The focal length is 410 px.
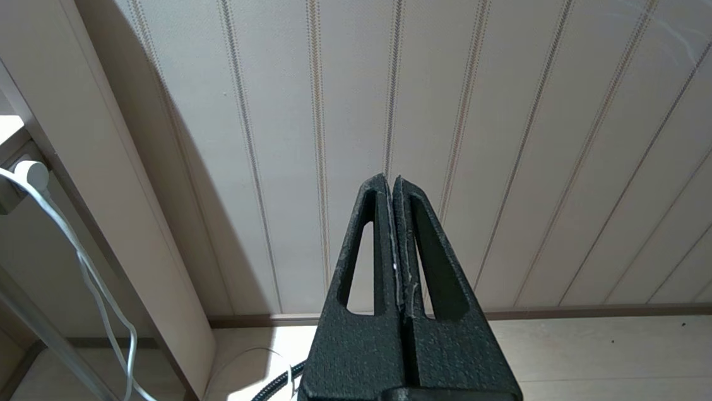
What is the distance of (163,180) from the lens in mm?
791

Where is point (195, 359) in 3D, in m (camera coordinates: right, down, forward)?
(-0.377, 0.373, 0.943)

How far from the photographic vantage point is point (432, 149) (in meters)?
0.75

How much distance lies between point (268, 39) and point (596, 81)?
1.717ft

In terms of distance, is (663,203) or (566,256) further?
(566,256)

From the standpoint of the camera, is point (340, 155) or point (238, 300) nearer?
point (340, 155)

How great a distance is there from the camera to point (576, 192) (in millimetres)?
810

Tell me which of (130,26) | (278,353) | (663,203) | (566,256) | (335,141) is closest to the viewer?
(130,26)

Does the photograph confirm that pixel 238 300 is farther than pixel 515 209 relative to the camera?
Yes

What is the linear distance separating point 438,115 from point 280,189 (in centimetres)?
33.6

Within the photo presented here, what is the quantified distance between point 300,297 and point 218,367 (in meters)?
0.28

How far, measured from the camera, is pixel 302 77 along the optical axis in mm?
656

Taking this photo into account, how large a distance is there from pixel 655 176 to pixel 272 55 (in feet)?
2.46

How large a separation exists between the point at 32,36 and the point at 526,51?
0.65 metres

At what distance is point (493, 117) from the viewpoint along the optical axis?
70.1 cm

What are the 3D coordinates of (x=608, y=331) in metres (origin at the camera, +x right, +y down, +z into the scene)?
(0.669, 0.346, 1.064)

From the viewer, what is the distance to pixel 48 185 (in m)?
0.50

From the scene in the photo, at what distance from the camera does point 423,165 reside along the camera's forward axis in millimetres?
770

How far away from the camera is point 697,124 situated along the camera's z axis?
0.71 m

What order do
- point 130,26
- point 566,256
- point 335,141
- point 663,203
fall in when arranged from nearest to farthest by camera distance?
point 130,26 → point 335,141 → point 663,203 → point 566,256

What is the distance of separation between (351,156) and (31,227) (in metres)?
0.66

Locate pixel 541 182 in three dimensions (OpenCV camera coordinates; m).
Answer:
(0.362, -0.034, 0.794)

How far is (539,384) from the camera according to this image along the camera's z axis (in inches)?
37.66
